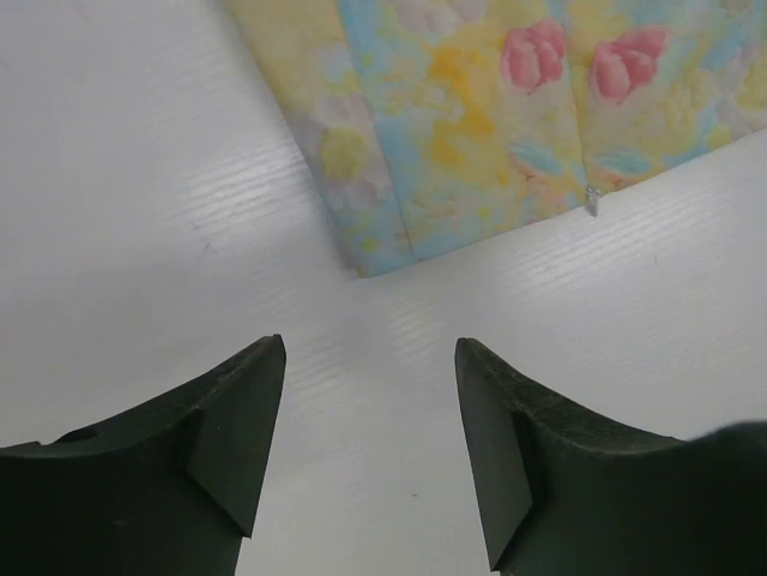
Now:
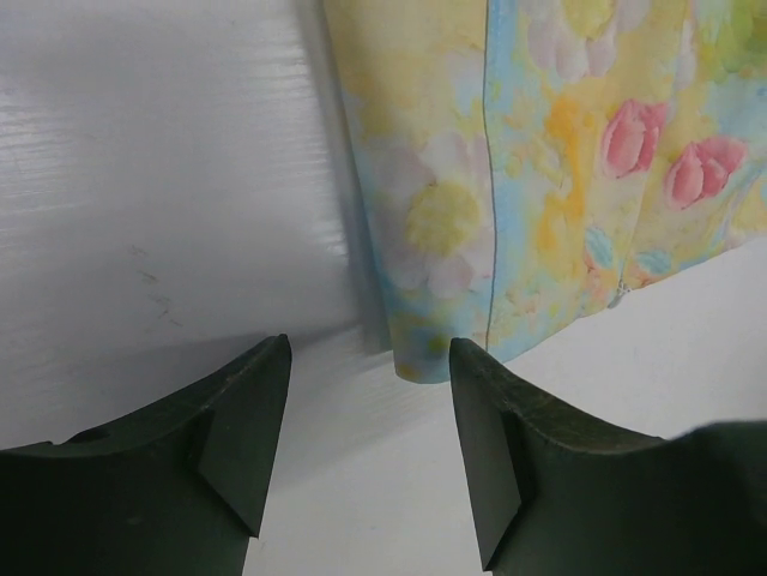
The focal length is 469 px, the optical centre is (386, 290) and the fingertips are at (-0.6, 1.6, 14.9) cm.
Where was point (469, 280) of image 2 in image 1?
[375, 193]
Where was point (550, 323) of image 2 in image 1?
[483, 224]
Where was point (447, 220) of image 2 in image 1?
[344, 154]
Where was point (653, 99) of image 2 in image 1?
[532, 20]
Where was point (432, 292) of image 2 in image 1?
[352, 207]
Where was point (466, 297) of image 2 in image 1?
[378, 206]
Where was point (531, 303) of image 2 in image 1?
[448, 207]
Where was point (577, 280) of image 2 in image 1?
[509, 187]
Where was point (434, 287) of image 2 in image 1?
[352, 203]
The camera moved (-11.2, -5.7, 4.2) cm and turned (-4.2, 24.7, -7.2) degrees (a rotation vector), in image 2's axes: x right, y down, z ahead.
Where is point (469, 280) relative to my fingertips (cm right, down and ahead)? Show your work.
Match in image 1: (375, 193)
Lens distortion: small
With the camera's turn undone = (375, 193) rotated by (4.2, -24.7, 7.2) degrees = (172, 129)
Shift in x = 172 - 469 = -297 px
Pixels from centre = 172 - 386 = -214 px
Depth = (focal length * move right - pixels from centre * move ahead) / shift = (469 * (-11.2) - (-214) * 4.2) / (-297) = (-5252.8 - (-898.8)) / (-297) = -4354 / (-297) = 14.7 cm
Right of the camera = (x - centre x) * depth / focal length = (469 - 386) * 14.7 / 469 = 2.6 cm
Down from the camera = (y - centre y) * depth / focal length = (280 - 290) * 14.7 / 469 = -0.3 cm
From the fingertips = (right, down, depth) - fingertips = (2.6, -0.3, 14.7) - (-0.6, 1.6, 14.9) = (3.2, -1.9, -0.2) cm
Between the fingers? maybe
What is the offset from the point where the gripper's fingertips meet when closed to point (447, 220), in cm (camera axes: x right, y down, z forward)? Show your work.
Match in image 1: (344, 154)
Lens distortion: small
With the camera's turn undone = (344, 154) rotated by (4.2, -24.7, 7.2) degrees = (138, 74)
Shift in x = 138 - 447 = -309 px
Pixels from centre = 138 - 386 = -248 px
Depth = (focal length * move right - pixels from centre * move ahead) / shift = (469 * (-11.2) - (-248) * 4.2) / (-309) = (-5252.8 - (-1041.6)) / (-309) = -4211.2 / (-309) = 13.6 cm
Right of the camera = (x - centre x) * depth / focal length = (447 - 386) * 13.6 / 469 = 1.8 cm
Down from the camera = (y - centre y) * depth / focal length = (220 - 290) * 13.6 / 469 = -2.0 cm
From the fingertips = (right, down, depth) - fingertips = (1.8, -2.0, 13.6) - (-0.6, 1.6, 14.9) = (2.4, -3.6, -1.3) cm
Between the fingers? no
